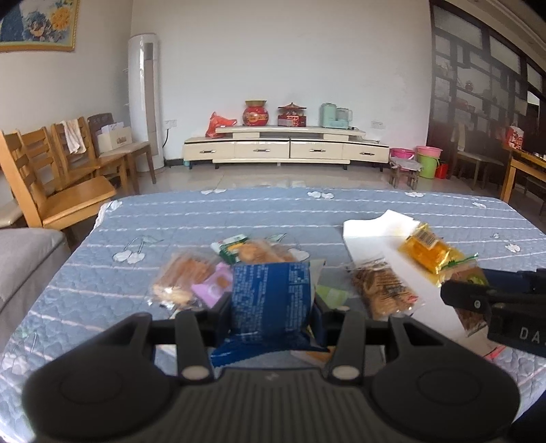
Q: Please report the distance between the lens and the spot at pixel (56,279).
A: Depth: 31.7 centimeters.
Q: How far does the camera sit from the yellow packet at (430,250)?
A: The yellow packet at (430,250) sits about 33.9 centimeters away.
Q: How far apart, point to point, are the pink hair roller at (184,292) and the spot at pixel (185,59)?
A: There isn't a pink hair roller in this view.
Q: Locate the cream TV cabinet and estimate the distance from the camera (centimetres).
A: (287,147), 253.2 centimeters
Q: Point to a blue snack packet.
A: (271,296)
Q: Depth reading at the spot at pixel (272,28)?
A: Its depth is about 205.0 centimeters.
